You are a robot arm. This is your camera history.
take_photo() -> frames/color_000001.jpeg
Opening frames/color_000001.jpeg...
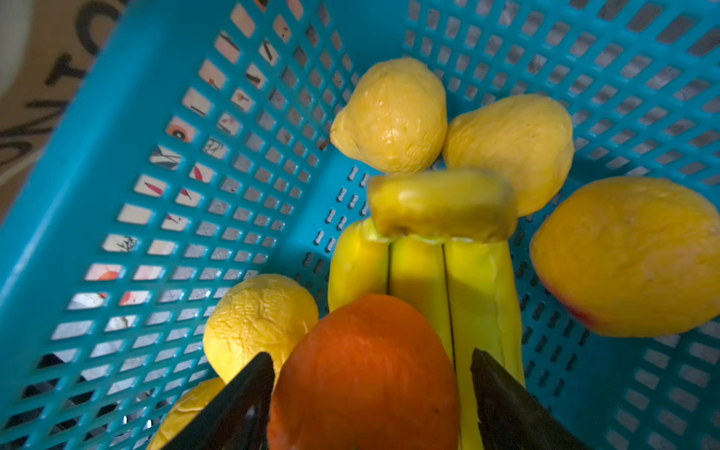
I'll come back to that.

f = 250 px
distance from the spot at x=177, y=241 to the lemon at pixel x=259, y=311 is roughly 4 cm
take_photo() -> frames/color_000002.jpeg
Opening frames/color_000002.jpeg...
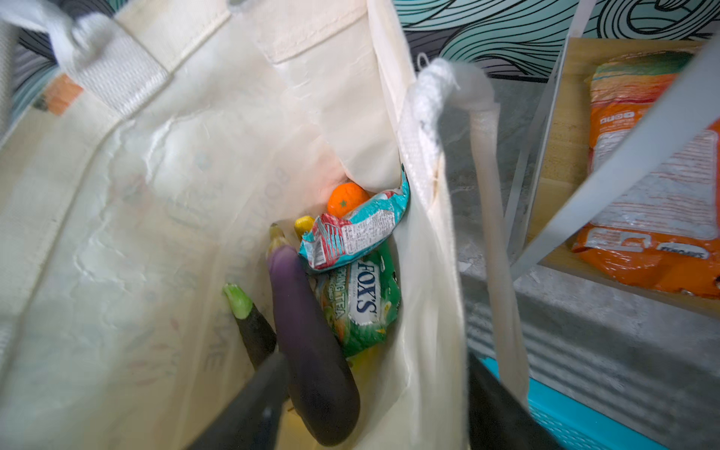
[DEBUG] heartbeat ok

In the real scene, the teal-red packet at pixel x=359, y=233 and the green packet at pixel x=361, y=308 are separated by 5 cm, point to point.
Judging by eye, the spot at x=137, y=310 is 17 cm from the camera.
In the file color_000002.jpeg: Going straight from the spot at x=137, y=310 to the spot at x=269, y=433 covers 15 cm.
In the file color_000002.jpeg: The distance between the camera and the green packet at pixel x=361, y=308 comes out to 20 cm.
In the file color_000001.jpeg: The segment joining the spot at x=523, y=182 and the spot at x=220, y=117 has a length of 13 cm.
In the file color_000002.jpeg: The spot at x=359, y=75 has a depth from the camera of 14 cm.
